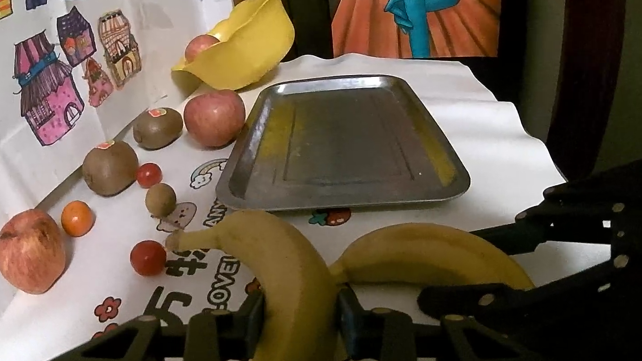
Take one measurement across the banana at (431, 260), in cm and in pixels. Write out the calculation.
Actual size ≈ 3.3 cm
Endpoints: (431, 285), (433, 223)
Size in pixels = √((433 - 431)² + (285 - 223)²) = 62 px
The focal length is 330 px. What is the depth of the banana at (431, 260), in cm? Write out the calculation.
Depth = focal length · actual size / size in pixels = 330 · 3.3 / 62 = 17.6 cm
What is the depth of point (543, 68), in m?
0.814
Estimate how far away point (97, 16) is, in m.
0.293
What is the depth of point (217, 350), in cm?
7.7
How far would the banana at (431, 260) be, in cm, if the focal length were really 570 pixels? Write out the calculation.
Depth = focal length · actual size / size in pixels = 570 · 3.3 / 62 = 30.3 cm
